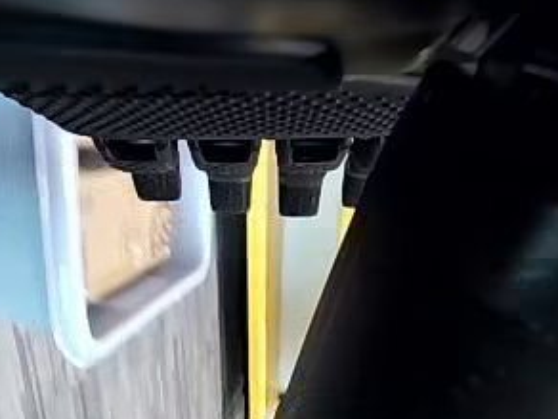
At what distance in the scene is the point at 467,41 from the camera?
5.4cm

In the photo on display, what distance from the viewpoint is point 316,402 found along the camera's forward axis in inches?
2.58

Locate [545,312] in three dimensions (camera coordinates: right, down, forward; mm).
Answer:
(24, 9, 52)

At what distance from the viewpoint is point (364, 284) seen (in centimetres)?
6.1

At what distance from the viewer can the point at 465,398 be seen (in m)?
0.056

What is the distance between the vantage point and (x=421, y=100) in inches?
2.30

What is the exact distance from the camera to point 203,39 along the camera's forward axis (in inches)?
2.10

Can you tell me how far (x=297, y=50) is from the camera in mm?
54

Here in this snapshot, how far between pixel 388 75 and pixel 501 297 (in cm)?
2.3

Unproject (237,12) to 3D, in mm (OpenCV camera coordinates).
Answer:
(-4, -17, 51)

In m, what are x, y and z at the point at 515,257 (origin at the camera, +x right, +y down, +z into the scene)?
(0.021, 0.004, 0.052)

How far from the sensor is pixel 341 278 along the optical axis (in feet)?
0.214

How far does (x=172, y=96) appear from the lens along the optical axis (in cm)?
7.0
